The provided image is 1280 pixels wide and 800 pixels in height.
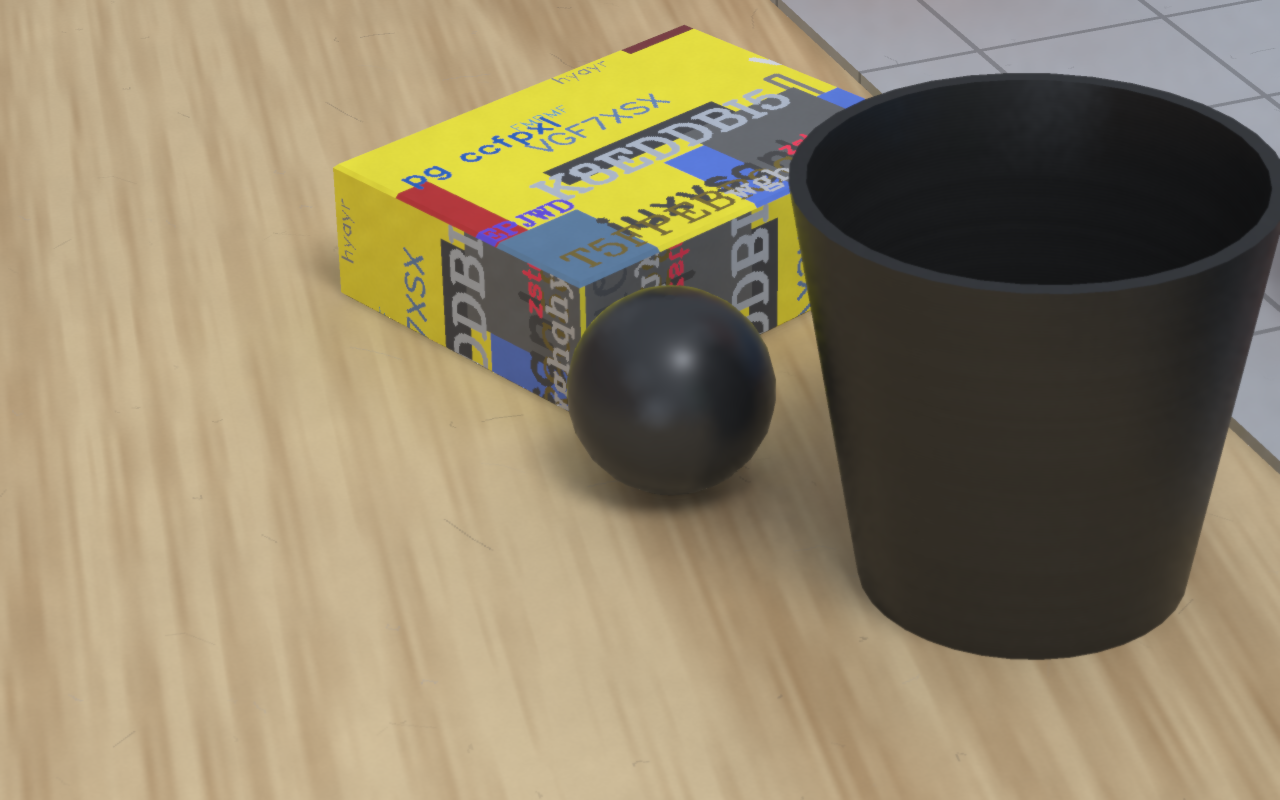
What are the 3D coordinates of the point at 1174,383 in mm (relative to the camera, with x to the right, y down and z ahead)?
(87, -3, 591)

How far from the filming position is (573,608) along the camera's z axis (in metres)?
0.639

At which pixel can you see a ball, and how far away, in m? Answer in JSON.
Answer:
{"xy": [671, 390], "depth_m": 0.648}

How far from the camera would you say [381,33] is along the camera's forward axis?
2.813 ft

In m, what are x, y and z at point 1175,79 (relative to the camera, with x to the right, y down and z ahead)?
(0.121, -0.073, 0.820)

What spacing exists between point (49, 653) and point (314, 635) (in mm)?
46

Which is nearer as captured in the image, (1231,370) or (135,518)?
(1231,370)

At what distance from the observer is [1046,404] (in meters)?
0.587

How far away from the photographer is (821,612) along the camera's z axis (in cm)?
63.7

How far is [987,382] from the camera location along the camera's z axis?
586 mm

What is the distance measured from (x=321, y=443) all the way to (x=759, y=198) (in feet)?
0.325

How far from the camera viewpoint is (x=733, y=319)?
658 mm

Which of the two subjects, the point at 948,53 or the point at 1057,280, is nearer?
the point at 1057,280

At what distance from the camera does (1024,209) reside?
651mm

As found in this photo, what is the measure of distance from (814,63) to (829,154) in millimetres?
215

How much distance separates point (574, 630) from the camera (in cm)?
63.3

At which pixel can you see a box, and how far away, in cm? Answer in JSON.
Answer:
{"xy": [586, 203], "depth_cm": 71.1}

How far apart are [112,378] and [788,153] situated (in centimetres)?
14.2

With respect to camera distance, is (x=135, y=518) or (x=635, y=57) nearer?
(x=135, y=518)
